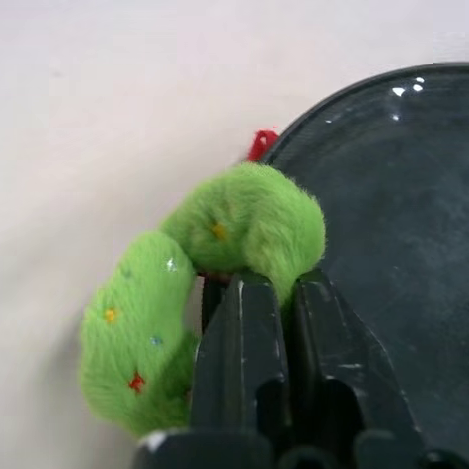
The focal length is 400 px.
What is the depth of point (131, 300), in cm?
8.9
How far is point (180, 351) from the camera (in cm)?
9.2
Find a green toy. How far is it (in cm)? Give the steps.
Position in the image: (248, 219)
Endpoints: (94, 412), (287, 179)
Apparent span = √((287 - 94)² + (412 - 179)²) = 303 px
Actual span ≈ 7.0 cm
Depth = focal length · actual span / apparent span = 400 · 7.0 / 303 = 9.2 cm
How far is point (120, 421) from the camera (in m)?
0.087
